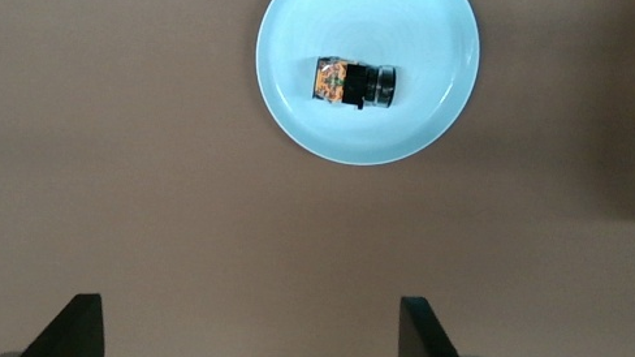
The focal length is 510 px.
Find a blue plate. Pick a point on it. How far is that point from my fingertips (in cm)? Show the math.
Where the fingertips would meet: at (250, 324), depth ≈ 16.4 cm
Blue plate: at (366, 3), depth ≈ 42.2 cm
Forward = object depth − fingertip depth = 42.2 − 16.4 = 25.8 cm
Right of the fingertips ≈ 8.0 cm
Down from the fingertips ≈ -17.1 cm
Distance = √(forward² + right² + down²) = √(25.8² + 8.0² + (-17.1)²) = 32.0 cm
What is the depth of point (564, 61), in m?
0.43
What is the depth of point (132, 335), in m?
0.53
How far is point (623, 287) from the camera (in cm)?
48.7
